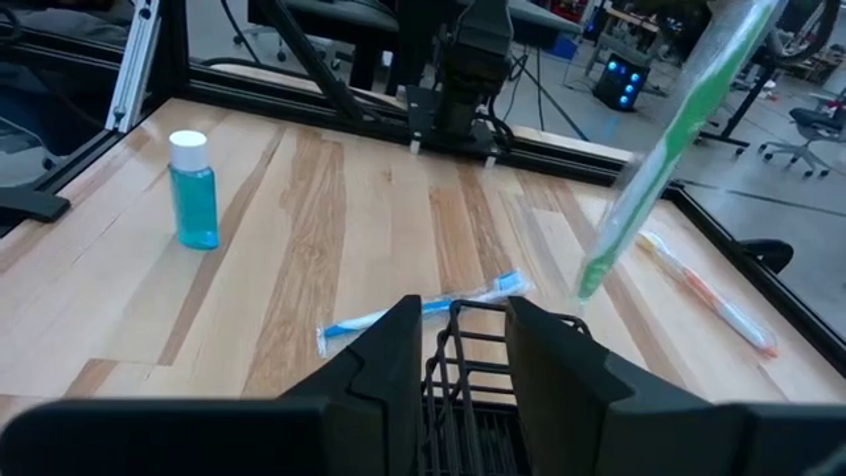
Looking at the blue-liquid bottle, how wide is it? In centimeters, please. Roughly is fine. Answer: 3
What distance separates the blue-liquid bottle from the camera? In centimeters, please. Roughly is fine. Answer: 30
